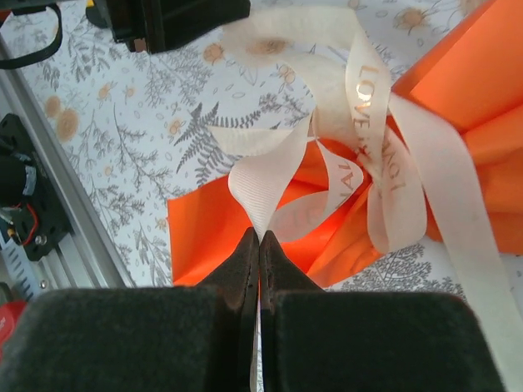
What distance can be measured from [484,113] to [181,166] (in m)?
0.247

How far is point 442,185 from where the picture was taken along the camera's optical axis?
7.01 inches

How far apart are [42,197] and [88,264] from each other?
10.5 cm

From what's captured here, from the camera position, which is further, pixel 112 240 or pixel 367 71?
pixel 112 240

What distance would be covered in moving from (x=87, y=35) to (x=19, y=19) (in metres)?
0.156

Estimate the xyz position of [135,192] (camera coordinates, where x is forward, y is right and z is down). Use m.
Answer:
(0.339, -0.130, -0.003)

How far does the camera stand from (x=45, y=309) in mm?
33

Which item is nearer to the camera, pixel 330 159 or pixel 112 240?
pixel 330 159

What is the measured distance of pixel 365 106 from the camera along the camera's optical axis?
17.0cm

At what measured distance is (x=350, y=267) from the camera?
214 mm

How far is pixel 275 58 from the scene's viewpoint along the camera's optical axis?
0.911 ft

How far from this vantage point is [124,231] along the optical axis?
1.114 ft

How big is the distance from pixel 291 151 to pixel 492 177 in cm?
10.5

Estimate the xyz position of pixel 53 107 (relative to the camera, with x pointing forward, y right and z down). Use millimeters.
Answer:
(410, -261, -111)

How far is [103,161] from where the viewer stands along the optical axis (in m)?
0.363

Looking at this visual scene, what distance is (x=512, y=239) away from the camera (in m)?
0.182

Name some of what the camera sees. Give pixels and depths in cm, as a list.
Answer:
- orange paper (463,71): 16.1 cm
- ribbon (372,104): 16.9 cm
